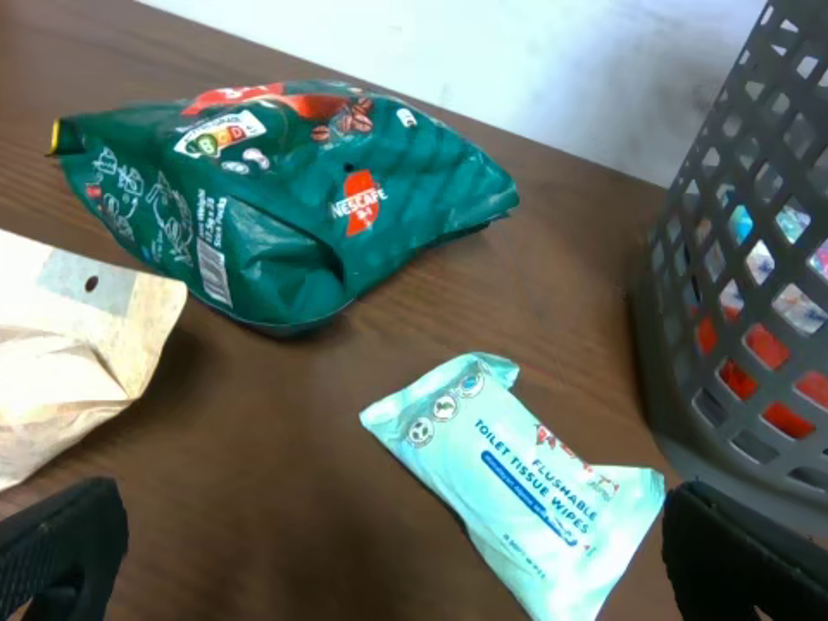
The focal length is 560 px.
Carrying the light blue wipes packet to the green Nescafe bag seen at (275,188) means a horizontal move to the left in the frame.
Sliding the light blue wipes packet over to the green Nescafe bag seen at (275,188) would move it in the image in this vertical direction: up.
